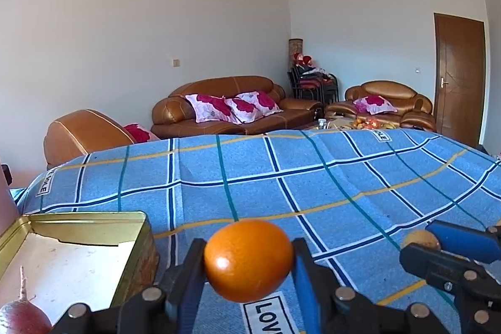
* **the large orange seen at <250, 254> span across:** 38 mm.
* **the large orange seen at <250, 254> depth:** 96 mm.
